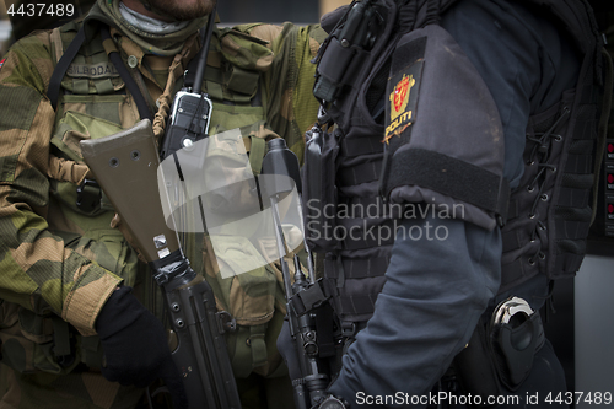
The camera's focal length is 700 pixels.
Could you tell me whether the assault rifle located at x=167, y=264 would fit into a gap 0.1 m wide?
Answer: yep
I need the width of the black glove located at x=136, y=345. I need it in m. Tell me briefly.
Answer: Around 0.14 m, I'd say.
Tell me the distance from the viewpoint to the black glove located at x=136, y=345. I need it in m. Tell me briefly.
Answer: Somewhere near 1.29 m.
